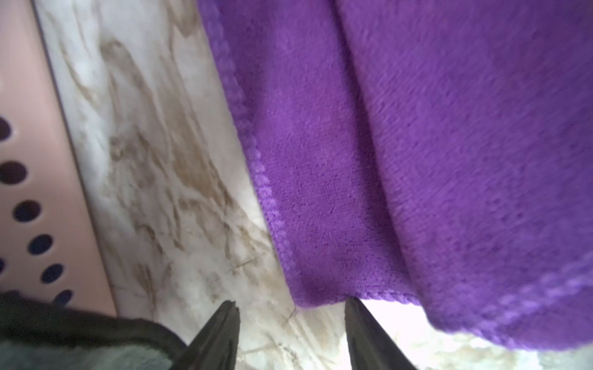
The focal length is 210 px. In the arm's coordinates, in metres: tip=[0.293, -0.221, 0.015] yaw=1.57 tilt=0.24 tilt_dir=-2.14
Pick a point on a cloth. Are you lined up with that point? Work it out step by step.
Cloth: pixel (384, 232)
Spot straight below the gripper: (294, 305)
Gap right in the image ≈ 0.035 m
Gap up in the image ≈ 0.038 m
Image right, in the arm's axes = (cos(yaw), sin(yaw)) = (cos(1.57), sin(1.57)) = (0.001, 1.000)
Image up, in the arm's axes = (-sin(yaw), cos(yaw)) = (-1.000, 0.001)
Move = gap right × image right + gap up × image up = 0.035 × (0.001, 1.000) + 0.038 × (-1.000, 0.001) = (-0.038, 0.035) m
Goal = tip + move = (0.293, -0.221) + (-0.038, 0.035) = (0.255, -0.186) m
Distance to move = √((-0.038)² + 0.035²) = 0.052 m
Lined up (within 0.02 m)? 0.052 ≥ 0.02, so no
